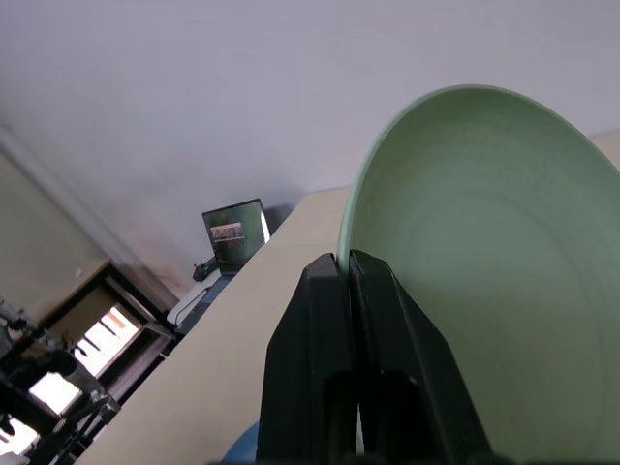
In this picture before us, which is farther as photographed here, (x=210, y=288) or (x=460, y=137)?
(x=210, y=288)

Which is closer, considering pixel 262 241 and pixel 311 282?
pixel 311 282

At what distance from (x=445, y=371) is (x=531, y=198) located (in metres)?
0.130

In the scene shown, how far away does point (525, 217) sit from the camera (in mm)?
162

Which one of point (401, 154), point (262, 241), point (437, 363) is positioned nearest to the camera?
point (437, 363)

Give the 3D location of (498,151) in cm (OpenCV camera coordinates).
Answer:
(7.9, -3.3, 15.6)

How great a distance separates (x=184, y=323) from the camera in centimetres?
104.1

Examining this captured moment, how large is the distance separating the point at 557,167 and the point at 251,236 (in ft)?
2.850

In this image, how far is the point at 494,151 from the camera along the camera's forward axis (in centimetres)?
15.5

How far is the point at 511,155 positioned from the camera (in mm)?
158

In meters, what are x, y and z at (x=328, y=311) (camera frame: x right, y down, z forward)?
(0.004, 0.015, 0.071)

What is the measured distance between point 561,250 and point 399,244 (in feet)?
0.290

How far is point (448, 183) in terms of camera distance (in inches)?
5.64

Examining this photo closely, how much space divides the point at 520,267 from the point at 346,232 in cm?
9.8

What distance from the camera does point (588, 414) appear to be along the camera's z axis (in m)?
0.138

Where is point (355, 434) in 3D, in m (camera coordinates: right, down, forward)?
(0.009, 0.036, 0.068)

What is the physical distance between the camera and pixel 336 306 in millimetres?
72

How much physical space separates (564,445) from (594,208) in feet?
0.324

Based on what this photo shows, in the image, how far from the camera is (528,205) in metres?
0.163

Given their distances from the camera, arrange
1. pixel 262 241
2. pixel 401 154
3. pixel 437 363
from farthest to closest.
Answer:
pixel 262 241, pixel 401 154, pixel 437 363

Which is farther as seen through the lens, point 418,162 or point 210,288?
point 210,288

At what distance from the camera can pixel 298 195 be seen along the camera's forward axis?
36.34 inches
